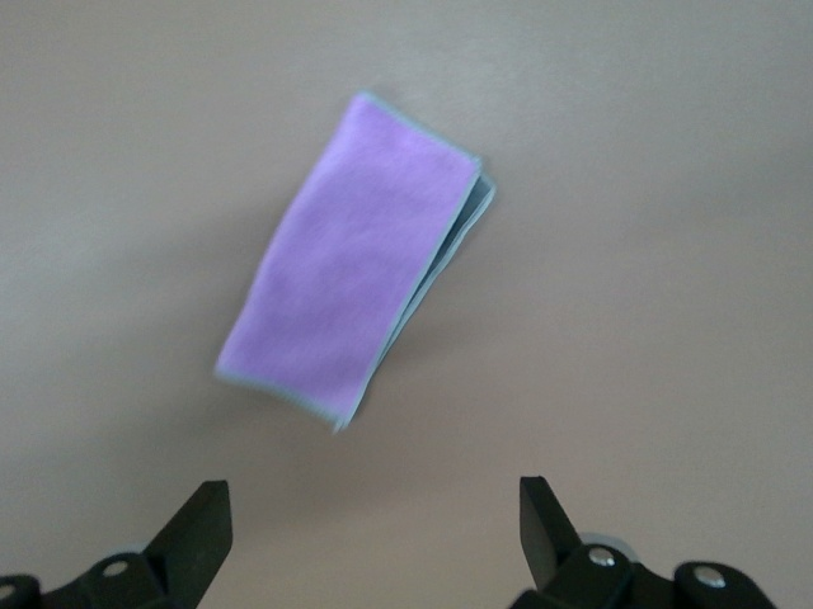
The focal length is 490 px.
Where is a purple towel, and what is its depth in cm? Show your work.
Pixel: (382, 212)
Endpoints: (276, 393), (431, 133)
Span in the image = √((431 − 276)² + (393 − 133)²) = 303 px
Real span ≈ 24.0 cm
Distance from the camera = focal length × real span ÷ span in the image = 490 × 24.0 ÷ 303 = 38.8 cm
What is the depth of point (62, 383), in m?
0.397
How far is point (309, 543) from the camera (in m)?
0.450
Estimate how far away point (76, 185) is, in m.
0.356
